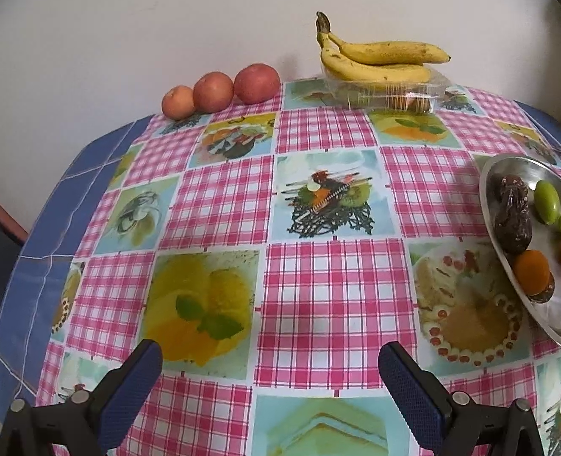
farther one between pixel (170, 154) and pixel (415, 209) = pixel (170, 154)
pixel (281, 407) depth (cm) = 15.4
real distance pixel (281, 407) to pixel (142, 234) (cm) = 25.0
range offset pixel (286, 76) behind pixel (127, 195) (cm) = 11.9
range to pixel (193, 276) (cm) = 23.7
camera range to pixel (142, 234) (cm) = 28.8
